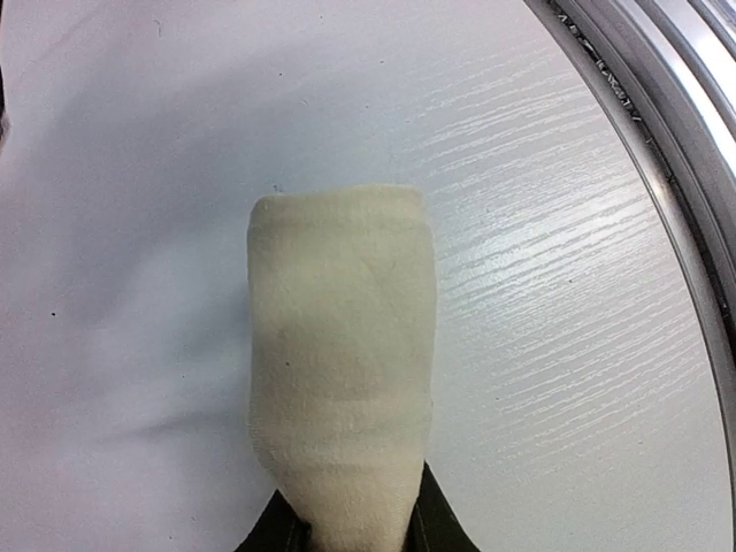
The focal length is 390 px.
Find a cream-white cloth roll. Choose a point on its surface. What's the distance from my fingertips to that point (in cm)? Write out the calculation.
Where the fingertips would meet: at (355, 471), depth ≈ 9.3 cm
Cream-white cloth roll: at (342, 357), depth ≈ 6.9 cm
Forward = object depth − fingertip depth = 6.9 − 9.3 = -2.4 cm
Right of the fingertips ≈ -0.2 cm
Down from the fingertips ≈ -3.7 cm
Distance = √(forward² + right² + down²) = √((-2.4)² + (-0.2)² + (-3.7)²) = 4.4 cm
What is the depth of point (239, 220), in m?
0.122
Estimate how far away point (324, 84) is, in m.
0.125
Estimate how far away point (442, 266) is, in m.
0.108
